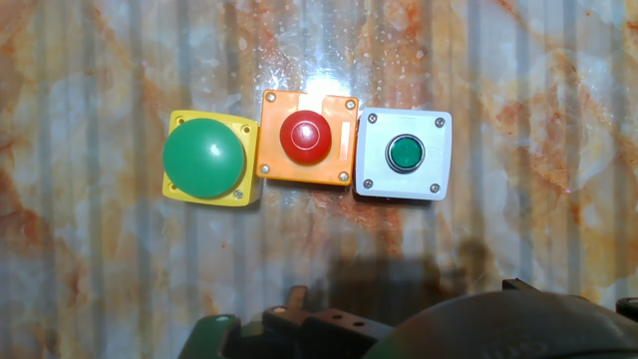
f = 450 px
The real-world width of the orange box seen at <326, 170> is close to 8 centimetres.
